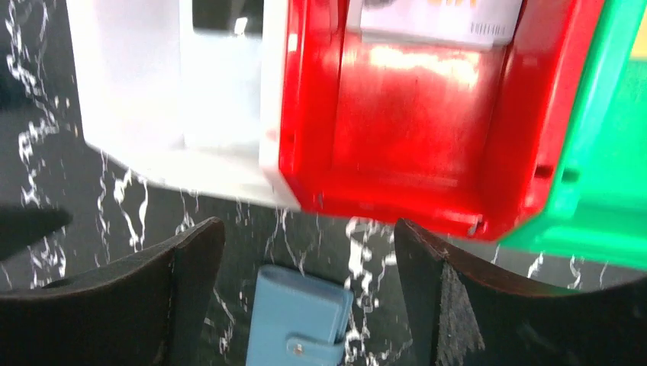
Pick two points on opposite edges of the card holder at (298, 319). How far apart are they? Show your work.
Physical size: about 7.9 cm
Opposite edges: (252, 314), (346, 327)
Size in pixels = sqrt((346 - 252)^2 + (327 - 314)^2) = 95 px
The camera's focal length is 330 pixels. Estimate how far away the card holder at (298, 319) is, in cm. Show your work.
Depth = focal length * physical size / size in pixels = 330 * 7.9 / 95 = 27.4 cm
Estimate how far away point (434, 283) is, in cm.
9.7
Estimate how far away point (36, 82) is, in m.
0.285
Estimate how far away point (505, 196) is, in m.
0.159
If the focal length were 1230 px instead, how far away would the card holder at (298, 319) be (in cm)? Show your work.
Depth = focal length * physical size / size in pixels = 1230 * 7.9 / 95 = 102.3 cm
